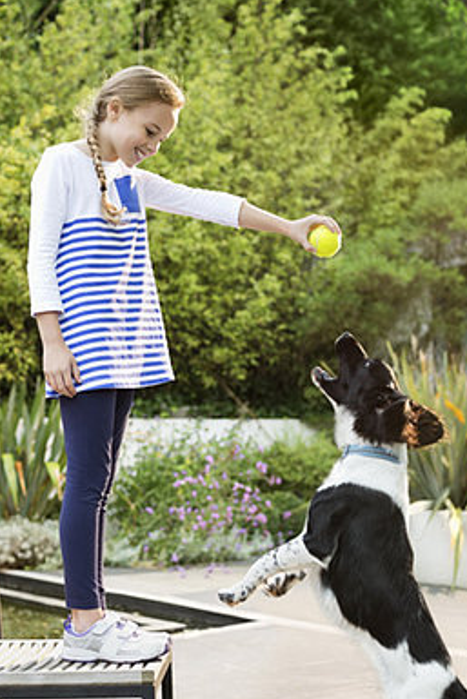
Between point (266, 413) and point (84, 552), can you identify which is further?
point (266, 413)

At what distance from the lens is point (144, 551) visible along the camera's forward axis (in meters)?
8.32

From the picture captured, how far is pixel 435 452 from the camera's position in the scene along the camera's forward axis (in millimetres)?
7262

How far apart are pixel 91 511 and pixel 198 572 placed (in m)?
5.46

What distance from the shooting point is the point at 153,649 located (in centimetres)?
250

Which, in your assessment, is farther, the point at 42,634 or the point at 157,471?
the point at 157,471

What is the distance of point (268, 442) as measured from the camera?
438 inches

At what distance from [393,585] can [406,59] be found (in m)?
18.1

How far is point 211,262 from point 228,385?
1580 millimetres

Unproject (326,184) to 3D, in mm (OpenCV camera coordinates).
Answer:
(1187, -2119, 13937)

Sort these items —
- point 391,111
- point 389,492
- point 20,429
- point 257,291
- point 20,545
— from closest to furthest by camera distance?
point 389,492 < point 20,545 < point 20,429 < point 257,291 < point 391,111

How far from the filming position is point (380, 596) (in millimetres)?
2182

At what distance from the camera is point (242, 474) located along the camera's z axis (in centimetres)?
898

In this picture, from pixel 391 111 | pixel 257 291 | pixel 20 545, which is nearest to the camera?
pixel 20 545

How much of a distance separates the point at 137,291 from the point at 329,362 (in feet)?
33.8

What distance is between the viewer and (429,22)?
20383 millimetres

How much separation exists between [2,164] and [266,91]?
477 cm

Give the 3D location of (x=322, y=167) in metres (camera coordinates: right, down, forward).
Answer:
(1.08, -2.20, 13.19)

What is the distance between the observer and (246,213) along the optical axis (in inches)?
115

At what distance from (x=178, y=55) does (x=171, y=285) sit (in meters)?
3.33

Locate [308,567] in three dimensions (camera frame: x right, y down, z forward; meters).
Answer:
(0.16, 0.46, 2.24)

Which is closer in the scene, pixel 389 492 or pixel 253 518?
pixel 389 492

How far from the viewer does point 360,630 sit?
2.21m
